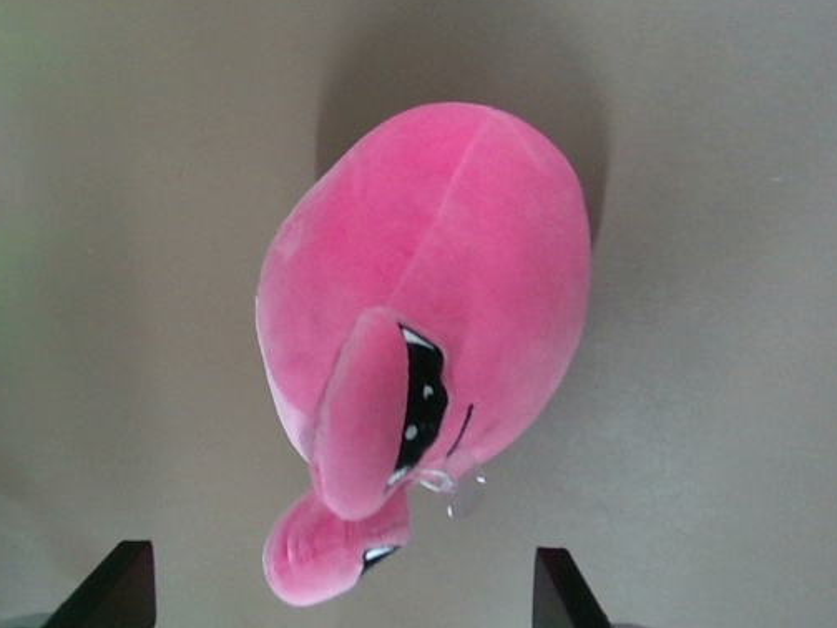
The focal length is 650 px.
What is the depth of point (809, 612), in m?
0.354
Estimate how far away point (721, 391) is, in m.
0.321
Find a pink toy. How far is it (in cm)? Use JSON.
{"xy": [422, 328], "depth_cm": 22.1}
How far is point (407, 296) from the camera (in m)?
0.226
